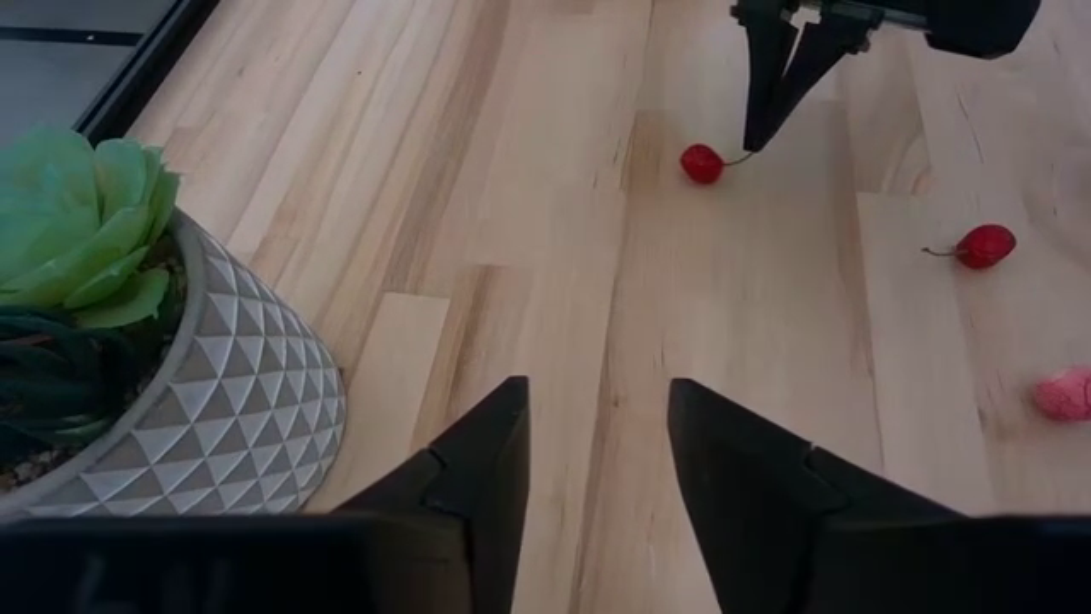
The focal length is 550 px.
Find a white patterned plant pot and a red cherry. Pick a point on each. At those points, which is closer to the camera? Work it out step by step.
White patterned plant pot: at (222, 444), depth ≈ 20.5 cm
Red cherry: at (703, 162), depth ≈ 33.6 cm
Compare the depths: 20.5 < 33.6
Answer: white patterned plant pot
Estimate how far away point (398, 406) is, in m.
0.296
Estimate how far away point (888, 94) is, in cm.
37.3
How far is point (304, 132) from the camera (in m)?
0.406
